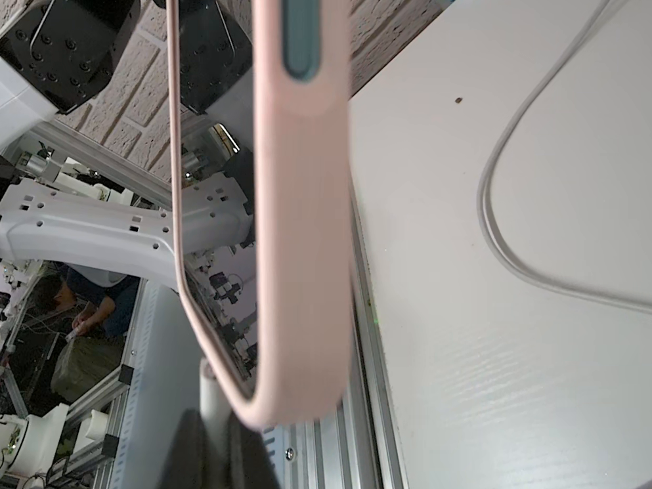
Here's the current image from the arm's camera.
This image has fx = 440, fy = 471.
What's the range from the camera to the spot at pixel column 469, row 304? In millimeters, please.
Its depth is about 384mm.

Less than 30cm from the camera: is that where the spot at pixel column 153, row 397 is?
no

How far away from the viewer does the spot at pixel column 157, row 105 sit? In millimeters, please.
Approximately 651mm.

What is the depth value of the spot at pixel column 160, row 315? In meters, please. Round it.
Maybe 0.84m.

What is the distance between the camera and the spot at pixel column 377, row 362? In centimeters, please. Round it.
Its depth is about 43cm.

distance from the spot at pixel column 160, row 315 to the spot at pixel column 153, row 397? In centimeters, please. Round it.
Estimated: 16cm.

